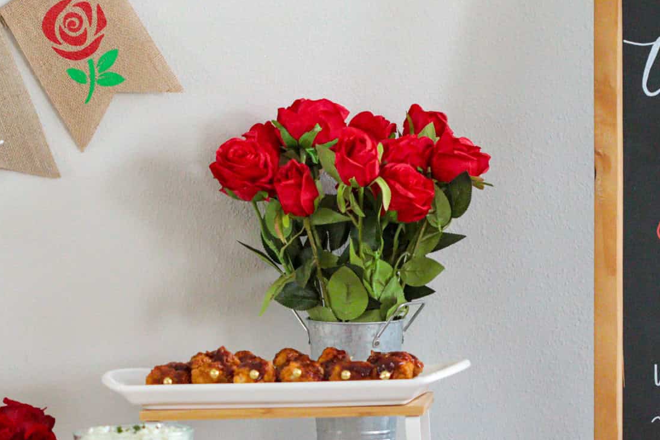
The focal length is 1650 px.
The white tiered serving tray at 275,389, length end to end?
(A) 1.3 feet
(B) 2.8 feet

A

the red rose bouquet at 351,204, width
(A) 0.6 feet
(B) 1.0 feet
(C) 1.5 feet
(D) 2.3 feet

B

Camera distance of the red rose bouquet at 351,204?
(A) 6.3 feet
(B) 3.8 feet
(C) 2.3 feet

A

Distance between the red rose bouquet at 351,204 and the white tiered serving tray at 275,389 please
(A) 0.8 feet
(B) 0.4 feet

A

